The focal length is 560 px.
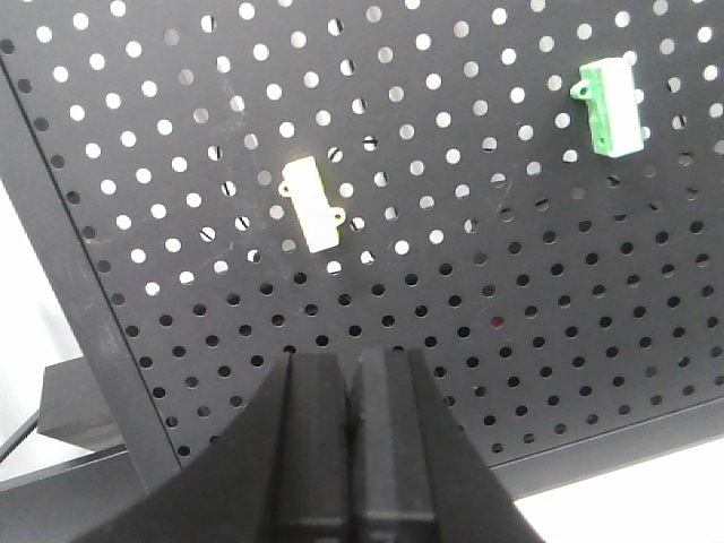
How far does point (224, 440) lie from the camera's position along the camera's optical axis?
0.081 m

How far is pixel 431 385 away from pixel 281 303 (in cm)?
15.7

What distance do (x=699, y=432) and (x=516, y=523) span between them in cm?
26.1

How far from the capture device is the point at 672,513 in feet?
0.847

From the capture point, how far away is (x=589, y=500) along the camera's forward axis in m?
0.269

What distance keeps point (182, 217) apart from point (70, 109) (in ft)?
0.199

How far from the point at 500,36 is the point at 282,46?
3.41 inches

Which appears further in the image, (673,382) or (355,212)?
(673,382)

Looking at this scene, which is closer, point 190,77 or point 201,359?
point 190,77

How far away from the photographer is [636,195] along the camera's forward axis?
24.2 centimetres

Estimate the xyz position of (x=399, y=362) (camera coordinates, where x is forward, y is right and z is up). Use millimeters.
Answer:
(103, 9, -21)

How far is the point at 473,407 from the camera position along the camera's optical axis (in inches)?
10.42

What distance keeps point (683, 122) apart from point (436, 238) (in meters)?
0.113

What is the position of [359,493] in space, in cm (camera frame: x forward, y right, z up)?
(7.4, 0.1, -3.3)

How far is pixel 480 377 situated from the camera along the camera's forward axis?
0.261 metres

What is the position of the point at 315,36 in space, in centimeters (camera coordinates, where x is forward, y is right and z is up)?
(22.1, -1.4, 8.2)

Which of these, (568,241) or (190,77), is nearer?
(190,77)

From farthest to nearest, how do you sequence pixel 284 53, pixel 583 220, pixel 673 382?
pixel 673 382 > pixel 583 220 > pixel 284 53

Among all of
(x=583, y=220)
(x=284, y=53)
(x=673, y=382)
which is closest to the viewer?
(x=284, y=53)

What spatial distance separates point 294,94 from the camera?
0.740 ft

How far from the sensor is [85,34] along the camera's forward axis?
218mm

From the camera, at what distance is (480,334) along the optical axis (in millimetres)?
255

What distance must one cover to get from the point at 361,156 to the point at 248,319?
0.287ft
